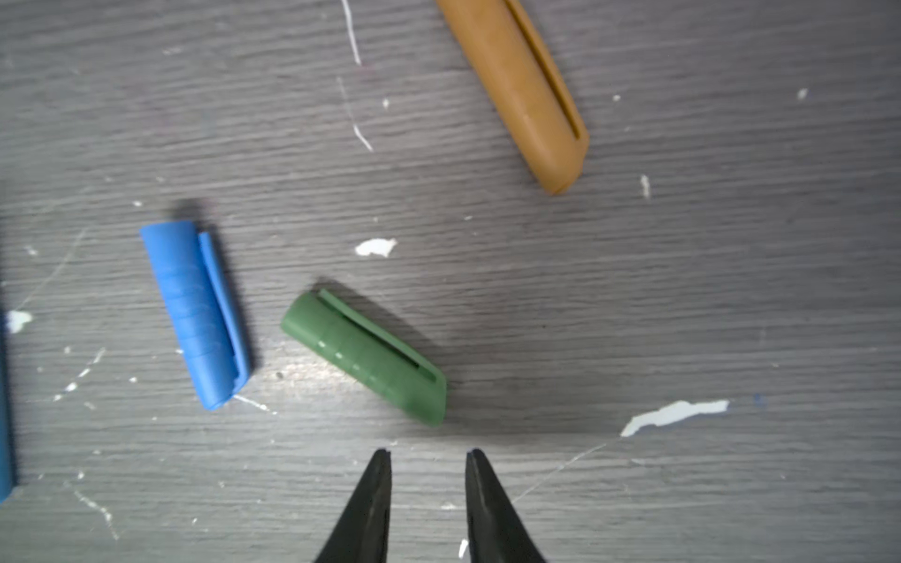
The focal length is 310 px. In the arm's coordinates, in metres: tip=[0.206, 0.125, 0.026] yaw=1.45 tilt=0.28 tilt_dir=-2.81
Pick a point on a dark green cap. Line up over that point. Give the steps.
Dark green cap: at (364, 357)
Spot straight below the gripper: (433, 423)
Offset right in the image ~ -0.019 m
Offset up in the image ~ 0.028 m
Image right, in the arm's axes = (cos(yaw), sin(yaw)) = (cos(1.45), sin(1.45)) = (0.121, 0.993)
Image up, in the arm's axes = (-sin(yaw), cos(yaw)) = (-0.993, 0.121)
Move = offset right * image right + offset up * image up = -0.019 * (0.121, 0.993) + 0.028 * (-0.993, 0.121) = (-0.030, -0.015) m
Goal = tip + move = (0.206, 0.125) + (-0.030, -0.015) = (0.176, 0.110) m
Distance to move = sqrt((-0.030)**2 + (-0.015)**2) = 0.034 m
Lined up to begin with (within 0.02 m)? 0.034 >= 0.02, so no
